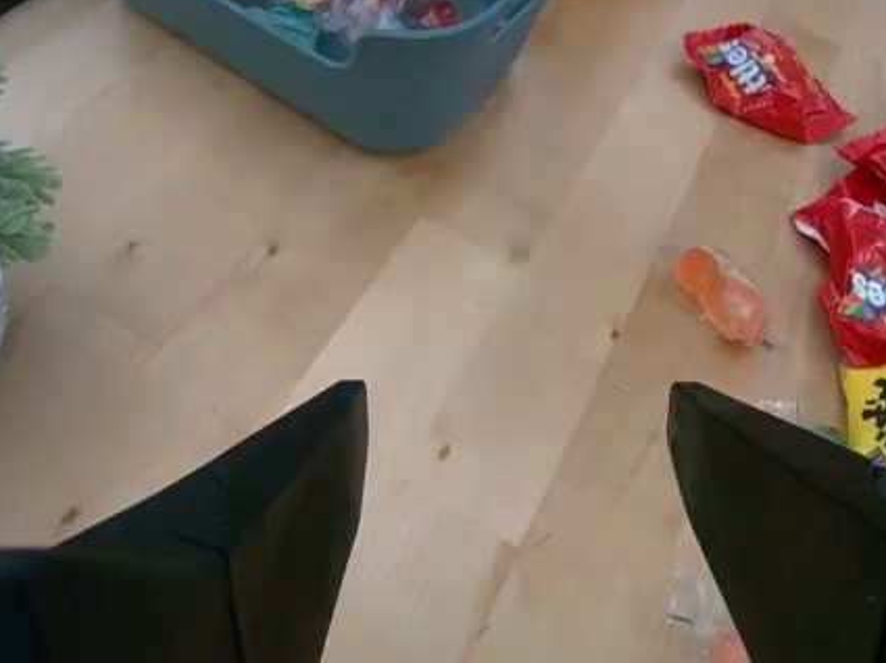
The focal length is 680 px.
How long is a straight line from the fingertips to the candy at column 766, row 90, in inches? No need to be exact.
It measures 12 inches.
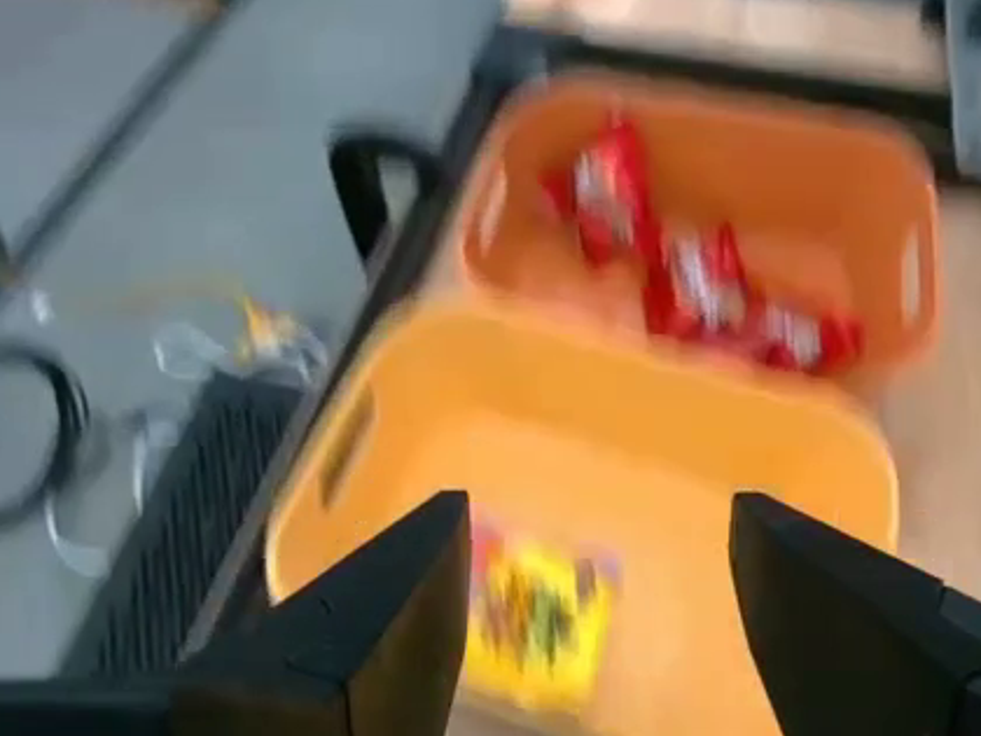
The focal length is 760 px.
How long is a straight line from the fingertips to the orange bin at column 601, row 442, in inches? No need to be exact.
It measures 9 inches.
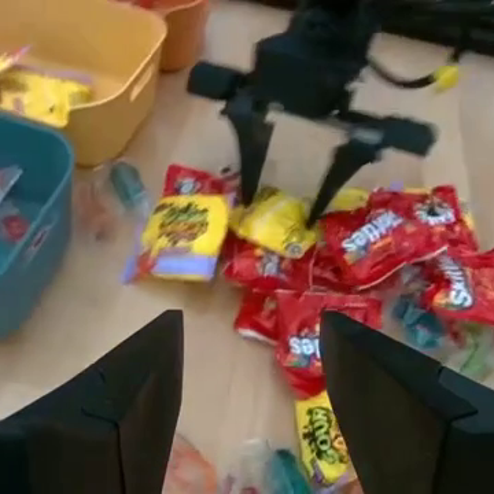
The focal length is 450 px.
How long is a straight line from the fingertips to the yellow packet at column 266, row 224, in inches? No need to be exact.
It measures 9 inches.
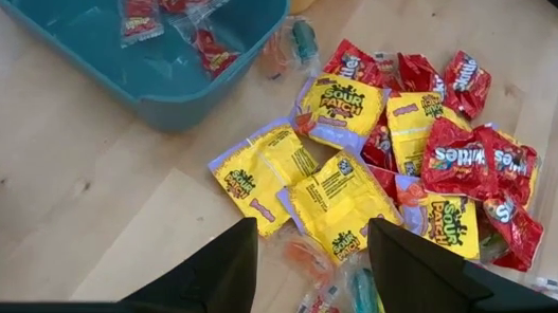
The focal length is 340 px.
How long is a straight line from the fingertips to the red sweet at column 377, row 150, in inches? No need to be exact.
It measures 8 inches.
